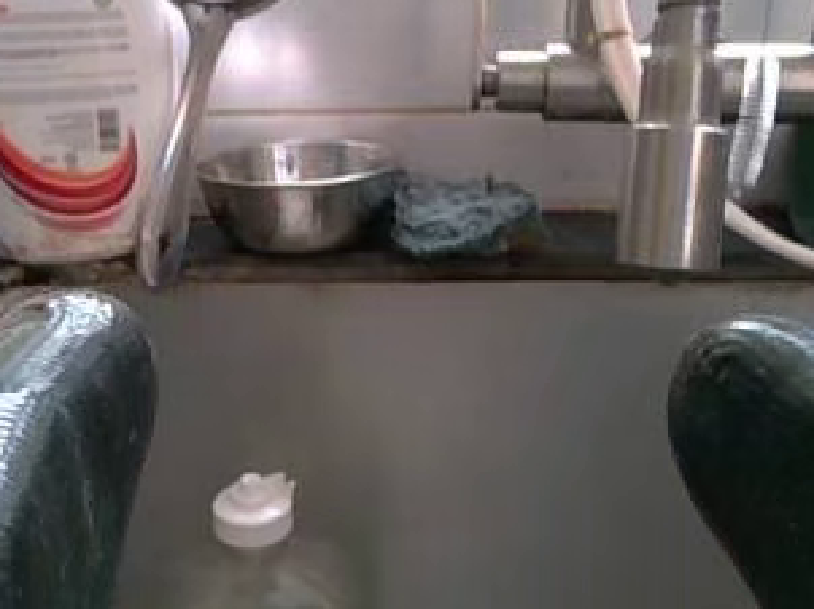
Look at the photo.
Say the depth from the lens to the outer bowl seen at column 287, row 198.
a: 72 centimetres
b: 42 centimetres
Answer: b: 42 centimetres
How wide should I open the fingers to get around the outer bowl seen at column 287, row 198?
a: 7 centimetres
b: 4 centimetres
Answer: a: 7 centimetres
